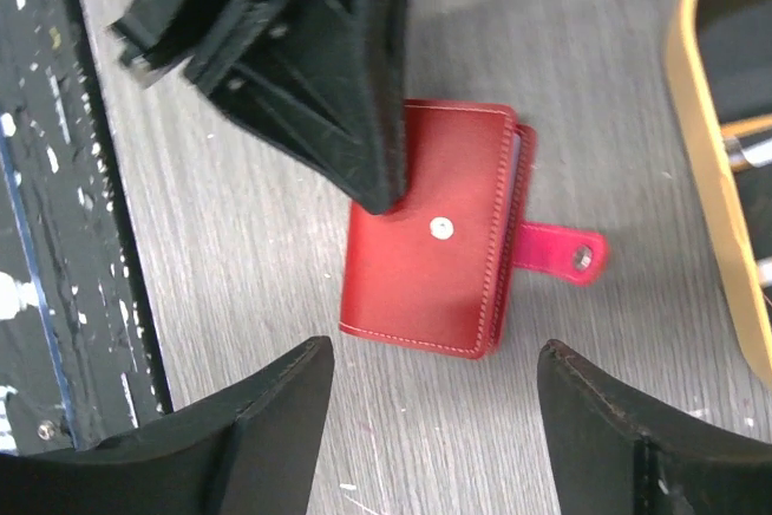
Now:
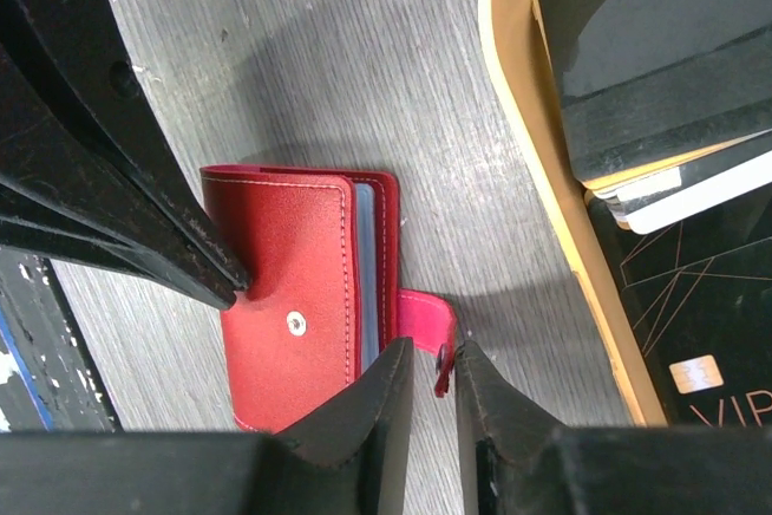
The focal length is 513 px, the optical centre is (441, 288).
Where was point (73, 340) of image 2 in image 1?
[126, 270]
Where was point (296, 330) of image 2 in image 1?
[442, 234]
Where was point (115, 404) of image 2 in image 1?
[160, 339]
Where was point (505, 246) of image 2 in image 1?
[617, 191]
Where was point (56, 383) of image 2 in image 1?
[82, 318]
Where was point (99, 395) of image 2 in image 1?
[142, 329]
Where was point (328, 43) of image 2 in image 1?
[496, 24]
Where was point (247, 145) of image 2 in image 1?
hidden
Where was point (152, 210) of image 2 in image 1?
[390, 106]
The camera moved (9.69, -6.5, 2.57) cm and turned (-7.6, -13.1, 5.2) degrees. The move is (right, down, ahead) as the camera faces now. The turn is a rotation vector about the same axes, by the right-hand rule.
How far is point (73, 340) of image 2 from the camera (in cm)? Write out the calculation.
Match in image 1: (126, 270)
Lens distortion: small
With the camera's turn undone = (126, 270) rotated by (7.6, 13.1, -5.2) degrees = (265, 228)
Parallax in x = 265 - 73 = 192 px
Pixels from centre = 265 - 441 = -176 px
Depth = (focal length · move right - pixels from centre · move ahead) / parallax = (513 · 9.69 - (-176) · 2.57) / 192 = (4970.97 - (-452.32)) / 192 = 5423.29 / 192 = 28.2 cm
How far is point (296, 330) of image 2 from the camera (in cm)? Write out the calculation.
Match in image 1: (442, 234)
Lens distortion: small
With the camera's turn undone = (442, 234) rotated by (7.6, 13.1, -5.2) degrees = (554, 156)
Parallax in x = 554 - 296 = 258 px
Pixels from centre = 554 - 441 = 113 px
Depth = (focal length · move right - pixels from centre · move ahead) / parallax = (513 · 9.69 - 113 · 2.57) / 258 = (4970.97 - 290.41) / 258 = 4680.56 / 258 = 18.1 cm
